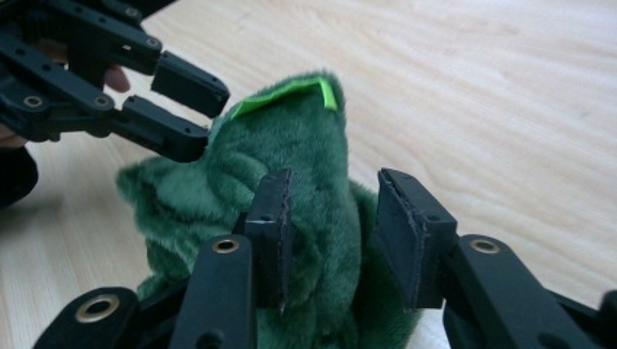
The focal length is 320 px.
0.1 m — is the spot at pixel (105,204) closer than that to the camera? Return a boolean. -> False
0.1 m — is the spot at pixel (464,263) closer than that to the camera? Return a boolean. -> True
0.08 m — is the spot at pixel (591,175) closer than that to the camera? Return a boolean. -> False
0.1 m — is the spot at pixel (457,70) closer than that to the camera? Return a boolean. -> False
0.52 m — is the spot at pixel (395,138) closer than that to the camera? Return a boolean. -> True
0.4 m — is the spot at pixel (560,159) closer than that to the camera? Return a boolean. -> True
